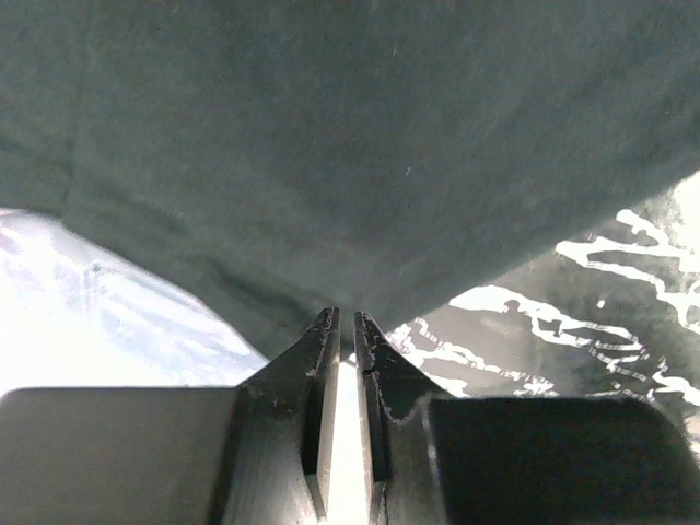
Along the viewing direction, how far away is the surface at 302,199 in centimetres? -> 15.7 cm
Can you see whether the surface at 579,58 or the surface at 38,370 is farther from the camera? -> the surface at 38,370
How much is the distance from the surface at 38,370 to the surface at 271,505 in centimetres? -> 40.0 cm
